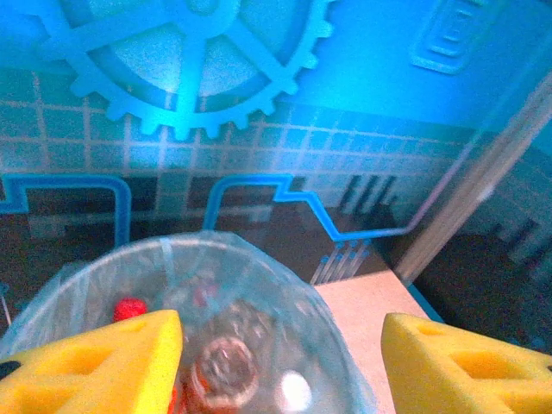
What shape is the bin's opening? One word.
Round
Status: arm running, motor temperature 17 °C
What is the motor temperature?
The motor temperature is 17 °C.
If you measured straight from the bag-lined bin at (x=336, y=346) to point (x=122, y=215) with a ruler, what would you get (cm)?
roughly 29.3 centimeters
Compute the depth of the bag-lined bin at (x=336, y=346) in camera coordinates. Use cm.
roughly 30.3 centimeters
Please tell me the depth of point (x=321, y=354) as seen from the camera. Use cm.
roughly 31.4 centimeters
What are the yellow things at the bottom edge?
They are the fingers of the gripper.
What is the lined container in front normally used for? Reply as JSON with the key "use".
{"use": "holding trash"}
